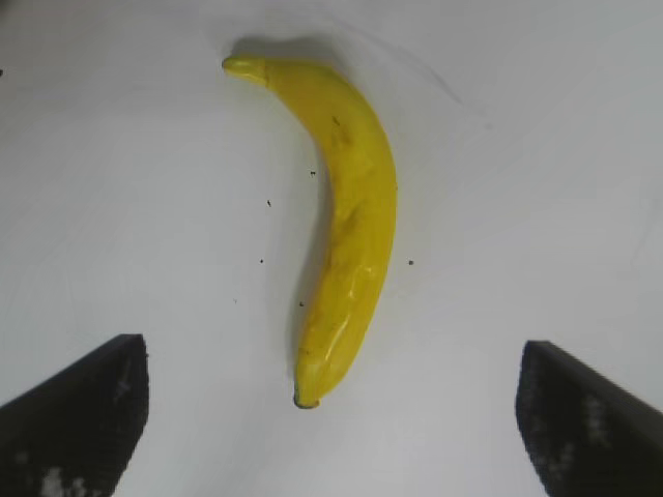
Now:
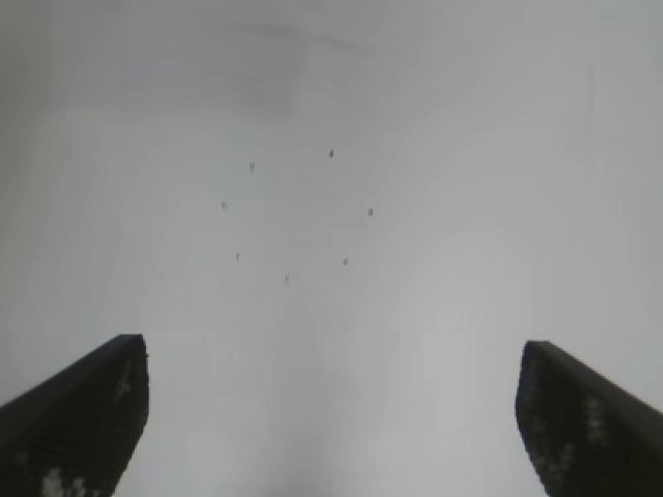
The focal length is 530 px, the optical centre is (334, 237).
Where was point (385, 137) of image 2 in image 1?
[433, 219]
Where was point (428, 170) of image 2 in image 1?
[462, 266]
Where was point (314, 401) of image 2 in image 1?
[264, 468]
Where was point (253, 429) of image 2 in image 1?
[187, 480]
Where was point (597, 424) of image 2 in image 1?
on the gripper
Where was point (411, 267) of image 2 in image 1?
[413, 357]
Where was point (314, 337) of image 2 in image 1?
[290, 398]
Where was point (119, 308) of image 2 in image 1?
[91, 301]
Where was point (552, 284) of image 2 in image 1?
hidden
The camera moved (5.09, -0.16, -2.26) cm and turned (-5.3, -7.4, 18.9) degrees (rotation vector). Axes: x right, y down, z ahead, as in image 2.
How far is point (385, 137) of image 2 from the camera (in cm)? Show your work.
In image 1: (433, 219)
Lens distortion: small
Corrected for the turn = (433, 219) rotated by (5.3, 7.4, -18.9) degrees = (486, 125)
Shift in x = 486 − 385 = 101 px
Pixels from centre = 486 − 334 = 152 px
Depth = (focal length × move right − pixels from centre × move ahead) / shift = (530 × 5.09 − 152 × (-2.26)) / 101 = (2697.7 − (-343.52)) / 101 = 3041.22 / 101 = 30.1 cm
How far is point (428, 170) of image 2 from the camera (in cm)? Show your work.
In image 1: (462, 266)
Lens distortion: small
Corrected for the turn = (462, 266) rotated by (5.3, 7.4, -18.9) degrees = (531, 161)
Shift in x = 531 − 428 = 103 px
Pixels from centre = 531 − 334 = 197 px
Depth = (focal length × move right − pixels from centre × move ahead) / shift = (530 × 5.09 − 197 × (-2.26)) / 103 = (2697.7 − (-445.22)) / 103 = 3142.92 / 103 = 30.5 cm
